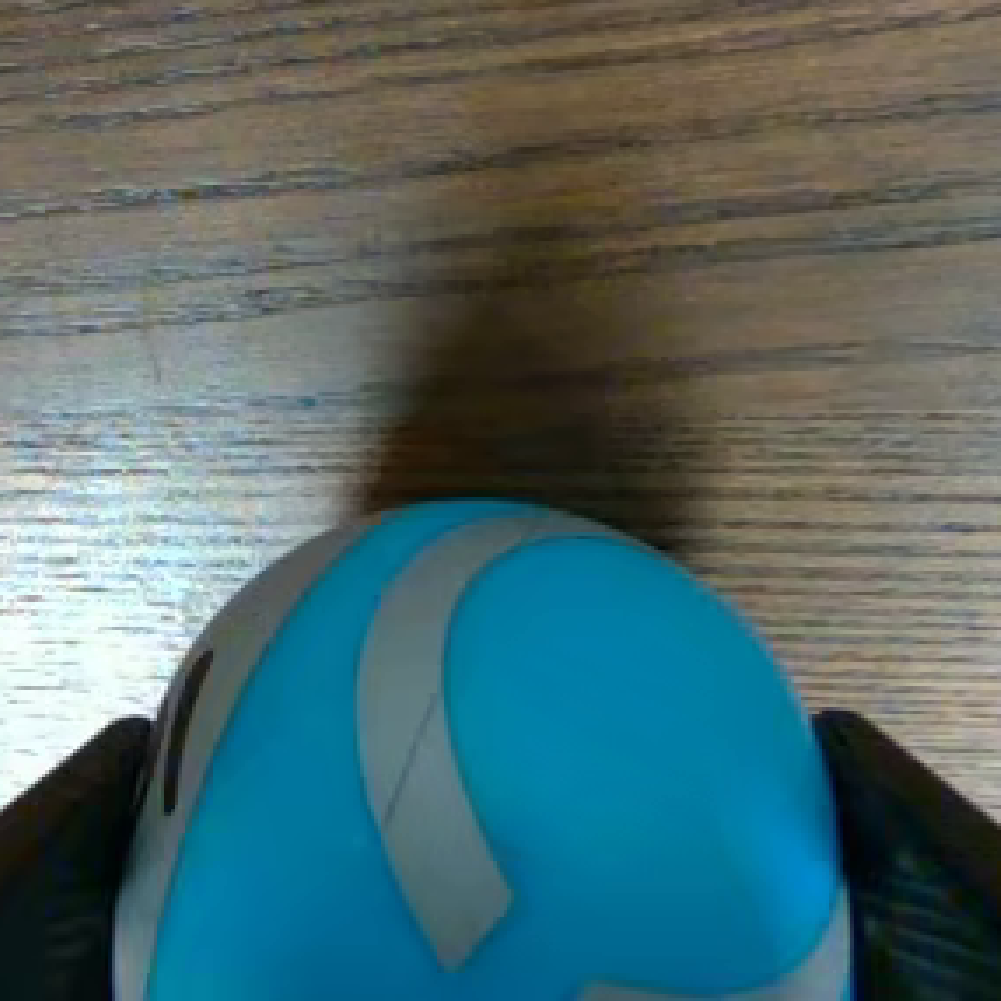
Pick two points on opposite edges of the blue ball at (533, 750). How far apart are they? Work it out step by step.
Real span: about 4.7 cm
Edge pixels: (155, 750), (817, 750)
Apparent span = 817 - 155 = 662 px
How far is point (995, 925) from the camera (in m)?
0.06
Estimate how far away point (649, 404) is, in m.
0.10
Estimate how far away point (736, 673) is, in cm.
8.2
